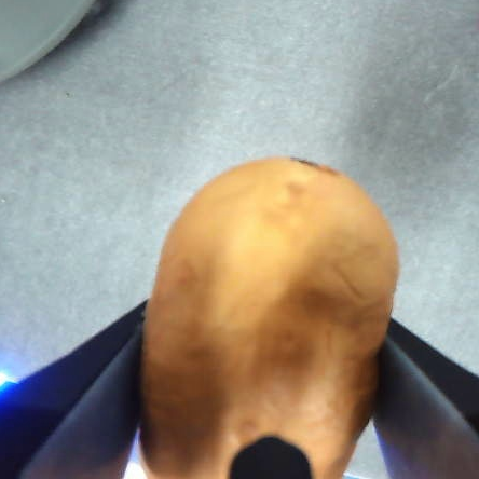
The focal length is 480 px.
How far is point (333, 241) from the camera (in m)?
0.092
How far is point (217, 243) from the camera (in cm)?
9.2
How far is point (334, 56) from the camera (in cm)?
25.9
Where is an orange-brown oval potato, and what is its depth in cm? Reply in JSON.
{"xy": [271, 301], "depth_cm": 9.0}
